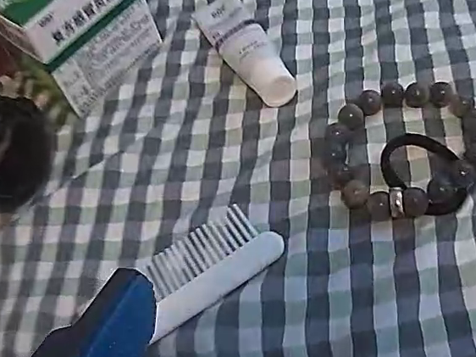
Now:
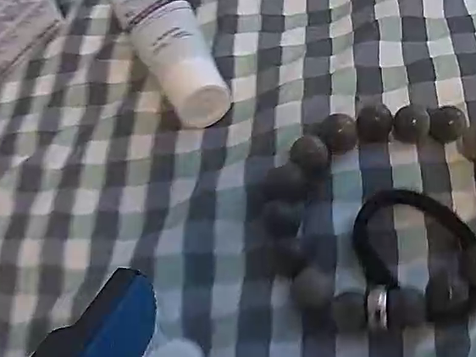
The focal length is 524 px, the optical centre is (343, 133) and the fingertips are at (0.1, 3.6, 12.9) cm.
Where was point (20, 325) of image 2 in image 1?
[148, 240]
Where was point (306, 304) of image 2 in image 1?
[351, 203]
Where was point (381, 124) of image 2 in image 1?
[397, 95]
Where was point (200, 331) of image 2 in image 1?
[281, 227]
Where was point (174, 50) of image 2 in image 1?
[255, 56]
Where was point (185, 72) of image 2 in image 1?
[265, 69]
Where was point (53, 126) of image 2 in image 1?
[165, 112]
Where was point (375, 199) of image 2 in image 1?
[394, 141]
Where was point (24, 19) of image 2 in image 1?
[135, 39]
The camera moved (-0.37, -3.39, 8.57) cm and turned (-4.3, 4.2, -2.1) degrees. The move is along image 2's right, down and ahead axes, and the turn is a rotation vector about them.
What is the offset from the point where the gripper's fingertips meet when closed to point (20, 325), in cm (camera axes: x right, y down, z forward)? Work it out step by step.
Match in image 1: (148, 240)
Lens distortion: too large to triangulate
Estimated depth ≈ 13.8 cm
Right of the camera ≈ -10.5 cm
Down from the camera ≈ 6.2 cm
Offset = (right, down, depth) − fingertips = (-10.5, 6.2, 13.8) − (0.1, 3.6, 12.9) = (-10.6, 2.6, 0.9) cm
Between the fingers? no
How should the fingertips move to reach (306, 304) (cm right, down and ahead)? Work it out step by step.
Match in image 1: (351, 203)
Lens distortion: small
With the camera's turn undone = (351, 203) rotated by (4.3, -4.2, 2.1) degrees = (311, 163)
Shift in y = 163 − 304 = -141 px
Pixels from centre = 163 − 133 = 30 px
Depth = (focal length × move down − pixels from centre × move ahead) ÷ shift = (524 × (-3.39) − 30 × 8.57) ÷ (-141) = (-1776.36 − 257.1) ÷ (-141) = -2033.46 ÷ (-141) = 14.4 cm
Right of the camera ≈ -1.1 cm
Down from the camera ≈ 4.9 cm
Offset = (right, down, depth) − fingertips = (-1.1, 4.9, 14.4) − (0.1, 3.6, 12.9) = (-1.2, 1.3, 1.5) cm
Between the fingers? maybe
